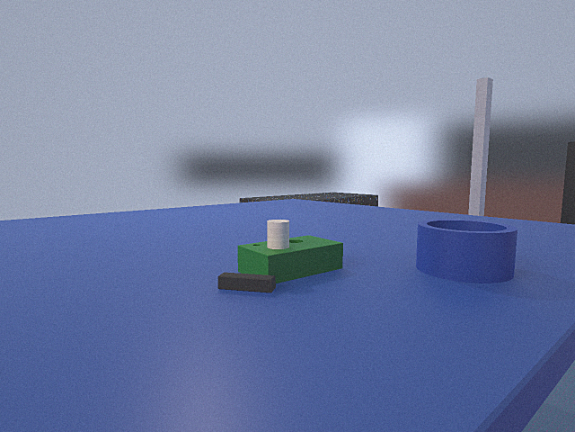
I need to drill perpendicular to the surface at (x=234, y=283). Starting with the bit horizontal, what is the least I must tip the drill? 0°
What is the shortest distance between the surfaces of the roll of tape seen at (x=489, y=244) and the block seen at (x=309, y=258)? 8 centimetres
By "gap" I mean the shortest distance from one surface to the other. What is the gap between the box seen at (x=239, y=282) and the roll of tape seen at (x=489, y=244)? 16 centimetres
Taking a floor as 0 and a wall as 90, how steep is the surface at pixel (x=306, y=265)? 90°
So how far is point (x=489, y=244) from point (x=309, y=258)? 17 centimetres
